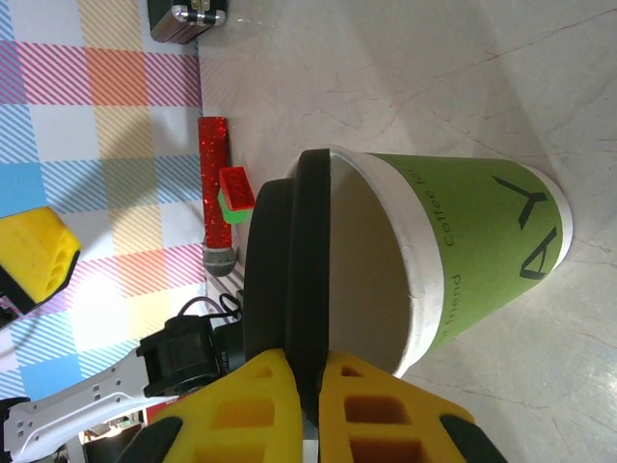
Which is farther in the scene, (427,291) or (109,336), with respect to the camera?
(109,336)

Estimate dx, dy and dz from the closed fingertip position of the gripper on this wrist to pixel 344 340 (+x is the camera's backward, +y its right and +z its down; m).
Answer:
(-0.040, 0.013, 0.003)

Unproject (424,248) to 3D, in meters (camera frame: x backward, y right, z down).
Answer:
(-0.104, 0.033, 0.004)

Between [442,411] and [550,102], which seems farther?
[550,102]

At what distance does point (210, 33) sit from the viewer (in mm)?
542

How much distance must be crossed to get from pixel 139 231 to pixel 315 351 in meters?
0.691

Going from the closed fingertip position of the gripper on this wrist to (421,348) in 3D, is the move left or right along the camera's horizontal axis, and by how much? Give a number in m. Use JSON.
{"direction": "right", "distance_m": 0.034}

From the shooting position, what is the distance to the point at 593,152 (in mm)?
155

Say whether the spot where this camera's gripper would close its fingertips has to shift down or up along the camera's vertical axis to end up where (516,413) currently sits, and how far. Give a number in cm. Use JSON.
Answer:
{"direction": "down", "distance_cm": 6.2}

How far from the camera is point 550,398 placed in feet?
0.607

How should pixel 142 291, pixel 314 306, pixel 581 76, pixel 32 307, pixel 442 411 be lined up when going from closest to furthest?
pixel 442 411 < pixel 314 306 < pixel 581 76 < pixel 32 307 < pixel 142 291

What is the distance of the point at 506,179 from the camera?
144mm

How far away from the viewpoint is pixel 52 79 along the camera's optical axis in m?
0.582

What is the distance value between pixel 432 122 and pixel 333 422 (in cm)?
20.3

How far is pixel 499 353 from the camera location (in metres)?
0.206

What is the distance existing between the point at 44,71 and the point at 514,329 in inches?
27.51

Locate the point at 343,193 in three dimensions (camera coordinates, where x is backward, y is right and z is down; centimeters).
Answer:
(-12.9, 1.3, -1.3)

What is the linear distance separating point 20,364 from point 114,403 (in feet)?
1.169

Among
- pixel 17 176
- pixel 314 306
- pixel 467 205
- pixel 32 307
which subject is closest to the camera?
pixel 314 306

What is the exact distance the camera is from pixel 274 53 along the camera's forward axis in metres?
0.384

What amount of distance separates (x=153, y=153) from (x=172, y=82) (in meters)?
0.130

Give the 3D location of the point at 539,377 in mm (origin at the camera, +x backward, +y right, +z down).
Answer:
(-189, 118, 73)

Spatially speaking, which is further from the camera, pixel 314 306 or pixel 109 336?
pixel 109 336

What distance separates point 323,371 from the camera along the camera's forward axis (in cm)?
8.0

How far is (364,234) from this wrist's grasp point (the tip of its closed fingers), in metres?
0.054

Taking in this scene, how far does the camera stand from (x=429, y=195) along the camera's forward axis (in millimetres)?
115

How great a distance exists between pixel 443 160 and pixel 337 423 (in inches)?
4.30
